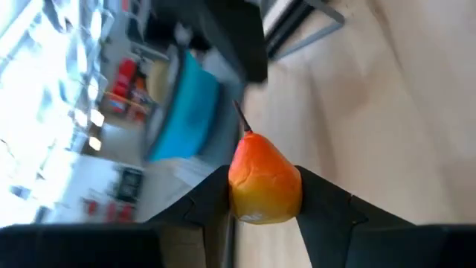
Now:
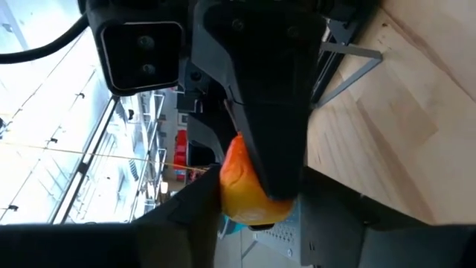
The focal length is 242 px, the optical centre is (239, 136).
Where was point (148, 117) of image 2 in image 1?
[88, 34]
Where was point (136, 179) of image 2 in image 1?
[65, 103]
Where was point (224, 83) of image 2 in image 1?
moved
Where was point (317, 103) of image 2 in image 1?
[273, 57]
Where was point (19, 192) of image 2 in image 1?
out of view
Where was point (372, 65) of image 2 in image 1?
[332, 29]
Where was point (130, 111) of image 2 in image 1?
[66, 19]
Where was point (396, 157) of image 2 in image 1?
[326, 122]
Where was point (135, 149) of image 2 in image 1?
[67, 67]
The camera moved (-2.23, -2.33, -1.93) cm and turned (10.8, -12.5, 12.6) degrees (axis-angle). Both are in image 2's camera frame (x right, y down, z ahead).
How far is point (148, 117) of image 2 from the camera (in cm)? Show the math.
Same point in image 1: (88, 34)
Lens distortion: small
Corrected for the turn = (88, 34) rotated by (-10.8, 12.5, -12.6) degrees = (147, 116)
Shift in x = 147 - 148 = -1 px, too small to triangulate
Depth by eye ≈ 492.5 cm
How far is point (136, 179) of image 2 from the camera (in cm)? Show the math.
Same point in image 1: (65, 103)
Lens distortion: small
Corrected for the turn = (65, 103) rotated by (-10.8, 12.5, -12.6) degrees = (136, 179)
Shift in x = 136 - 136 = 0 px, too small to triangulate
Depth by eye ≈ 501.3 cm
